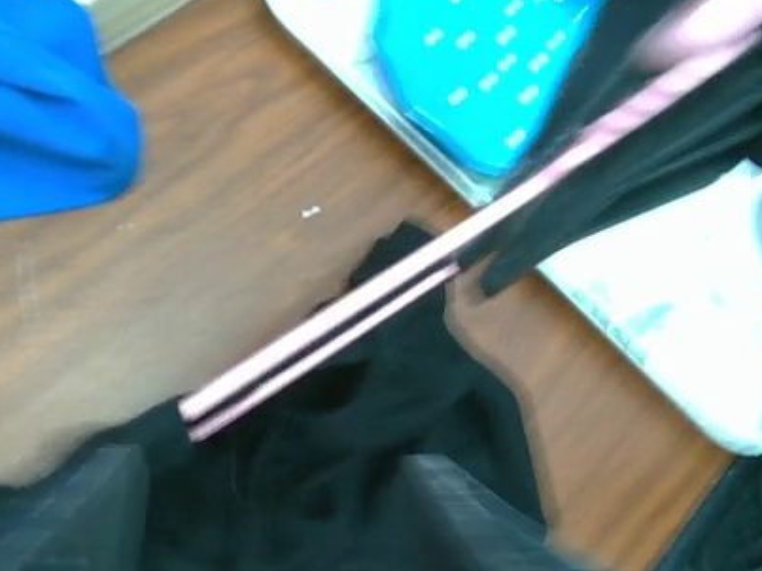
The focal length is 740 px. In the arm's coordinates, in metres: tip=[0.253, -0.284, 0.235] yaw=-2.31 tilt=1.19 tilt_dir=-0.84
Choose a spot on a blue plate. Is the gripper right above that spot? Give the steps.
Blue plate: at (483, 21)
Where the gripper would land: (175, 542)
Error right in the image ≈ 0.183 m
Error up in the image ≈ 0.338 m
Image right, in the arm's axes = (cos(yaw), sin(yaw)) = (cos(-2.31), sin(-2.31)) = (-0.674, -0.739)
Image up, in the arm's axes = (-sin(yaw), cos(yaw)) = (0.739, -0.674)
Move = error right * image right + error up * image up = 0.183 * (-0.674, -0.739) + 0.338 * (0.739, -0.674) = (0.126, -0.363) m
Target = tip + move = (0.253, -0.284) + (0.126, -0.363) = (0.379, -0.647) m
Length of the move = sqrt(0.126^2 + (-0.363)^2) = 0.384 m
Lined up (within 0.02 m)? 0.384 >= 0.02, so no
